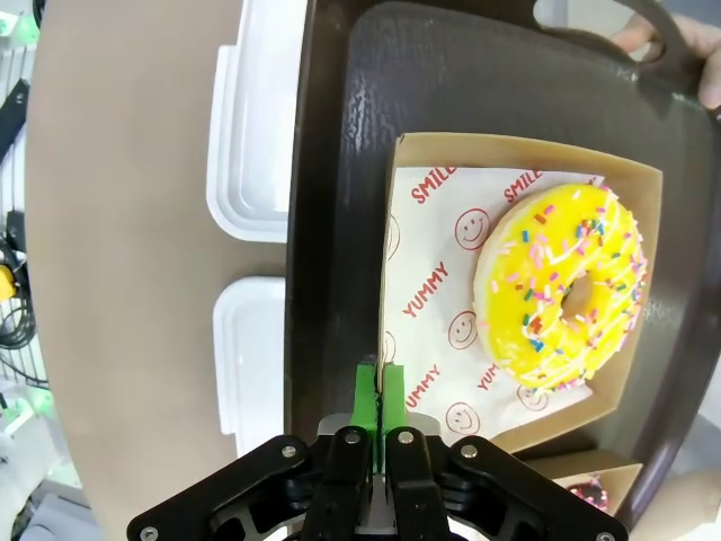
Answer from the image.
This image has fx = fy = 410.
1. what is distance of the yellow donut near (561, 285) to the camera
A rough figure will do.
Close to 14 cm.
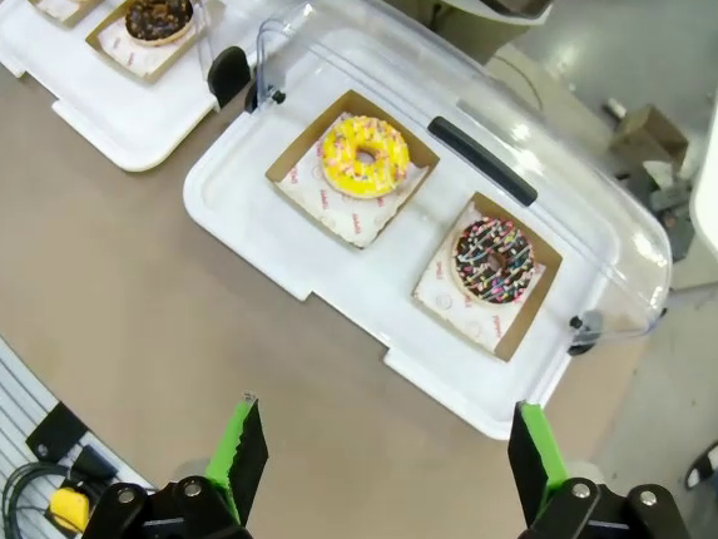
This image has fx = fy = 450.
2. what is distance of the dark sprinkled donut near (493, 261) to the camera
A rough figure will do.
Close to 48 cm.
